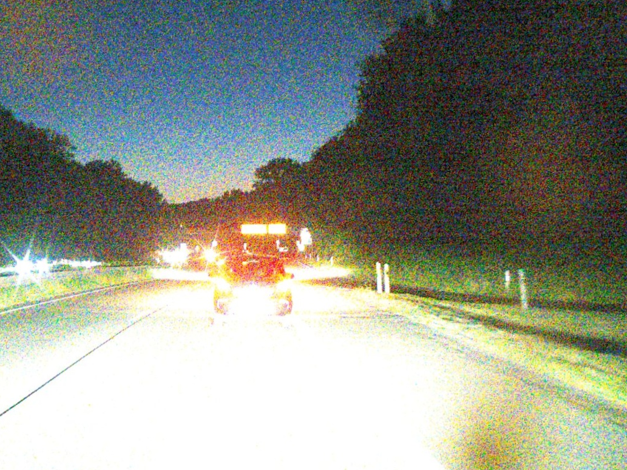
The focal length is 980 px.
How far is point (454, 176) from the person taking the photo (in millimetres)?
50366

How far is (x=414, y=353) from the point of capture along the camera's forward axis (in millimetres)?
15862

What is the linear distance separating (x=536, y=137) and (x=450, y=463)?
131 ft

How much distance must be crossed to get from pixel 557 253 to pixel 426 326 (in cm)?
2301

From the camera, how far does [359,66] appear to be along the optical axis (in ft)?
252

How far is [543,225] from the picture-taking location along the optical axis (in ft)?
145

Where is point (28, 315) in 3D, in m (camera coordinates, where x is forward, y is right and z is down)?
(23.90, -7.08, 1.91)

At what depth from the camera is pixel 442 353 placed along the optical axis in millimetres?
15848

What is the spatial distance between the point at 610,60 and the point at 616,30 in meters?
2.14

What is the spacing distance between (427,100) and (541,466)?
43.5 m

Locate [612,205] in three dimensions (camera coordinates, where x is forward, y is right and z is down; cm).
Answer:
(4133, 1222, -116)

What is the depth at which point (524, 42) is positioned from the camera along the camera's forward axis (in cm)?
4427

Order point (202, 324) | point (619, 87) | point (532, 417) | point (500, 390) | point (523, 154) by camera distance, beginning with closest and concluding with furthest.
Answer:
point (532, 417)
point (500, 390)
point (202, 324)
point (619, 87)
point (523, 154)

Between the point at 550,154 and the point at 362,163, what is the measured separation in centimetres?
3199

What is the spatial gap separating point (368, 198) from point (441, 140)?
45.3 ft

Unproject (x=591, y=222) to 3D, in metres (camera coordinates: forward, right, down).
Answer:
(41.77, 11.49, -0.47)

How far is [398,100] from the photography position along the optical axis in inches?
2574

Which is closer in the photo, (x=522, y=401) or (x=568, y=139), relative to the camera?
(x=522, y=401)

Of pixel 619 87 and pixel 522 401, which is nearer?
pixel 522 401

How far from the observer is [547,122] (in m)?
41.4

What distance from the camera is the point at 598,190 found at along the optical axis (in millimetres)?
41376

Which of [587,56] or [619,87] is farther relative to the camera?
[587,56]

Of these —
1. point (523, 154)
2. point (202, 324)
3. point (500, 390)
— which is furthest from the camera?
point (523, 154)
